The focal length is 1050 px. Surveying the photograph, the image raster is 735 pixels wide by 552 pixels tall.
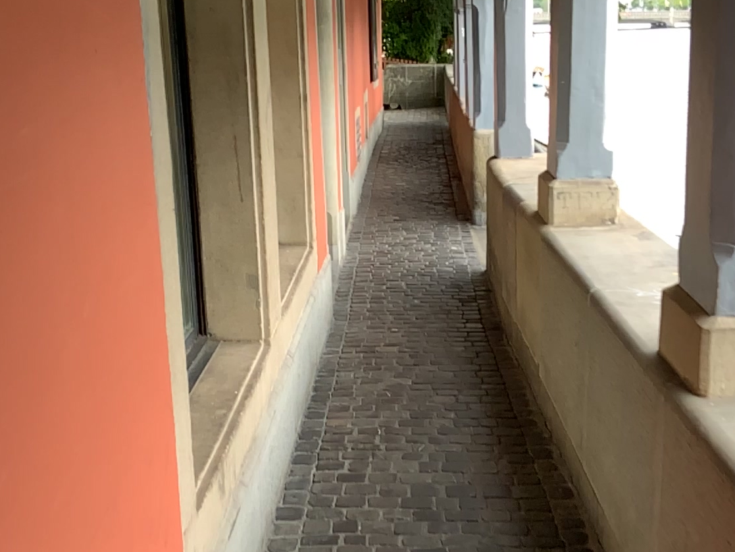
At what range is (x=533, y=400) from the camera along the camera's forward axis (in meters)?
4.23

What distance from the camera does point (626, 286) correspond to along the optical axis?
311 cm

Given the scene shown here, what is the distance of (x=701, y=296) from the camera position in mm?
2365

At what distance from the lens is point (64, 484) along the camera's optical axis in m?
1.45

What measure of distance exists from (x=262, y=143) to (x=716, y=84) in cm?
168

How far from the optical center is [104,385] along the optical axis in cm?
164

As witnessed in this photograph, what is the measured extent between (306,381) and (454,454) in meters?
1.04

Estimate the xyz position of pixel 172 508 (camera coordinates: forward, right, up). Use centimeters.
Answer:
(206, -38, -46)

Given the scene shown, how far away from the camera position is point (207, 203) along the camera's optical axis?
3223mm

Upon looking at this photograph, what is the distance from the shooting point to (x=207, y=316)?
3.02 metres

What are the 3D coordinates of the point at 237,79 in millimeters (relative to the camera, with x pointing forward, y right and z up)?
(3311, -410, 618)

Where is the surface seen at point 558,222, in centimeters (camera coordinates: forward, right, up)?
(418, 76, 21)

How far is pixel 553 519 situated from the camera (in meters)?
3.25

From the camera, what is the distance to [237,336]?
3.29 meters
